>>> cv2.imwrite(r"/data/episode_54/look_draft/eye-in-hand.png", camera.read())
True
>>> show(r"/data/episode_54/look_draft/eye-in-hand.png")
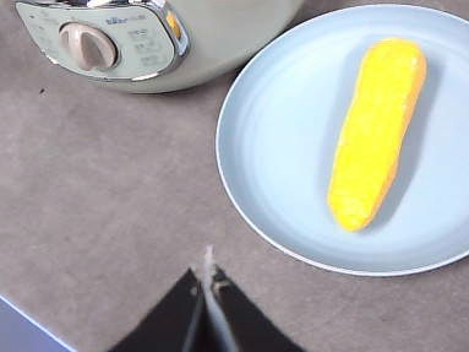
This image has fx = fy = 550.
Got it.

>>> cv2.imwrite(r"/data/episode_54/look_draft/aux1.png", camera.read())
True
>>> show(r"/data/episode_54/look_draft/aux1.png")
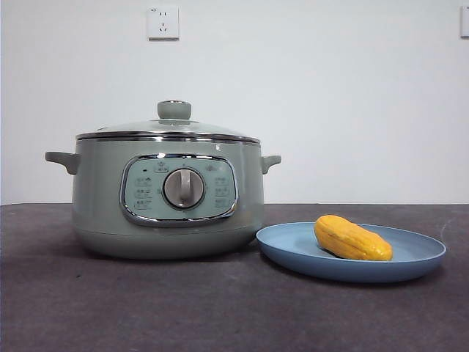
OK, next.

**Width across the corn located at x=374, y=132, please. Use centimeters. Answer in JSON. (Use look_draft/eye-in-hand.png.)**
{"answer_cm": 3.7}

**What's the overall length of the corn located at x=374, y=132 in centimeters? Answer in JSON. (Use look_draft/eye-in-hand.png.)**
{"answer_cm": 13.0}

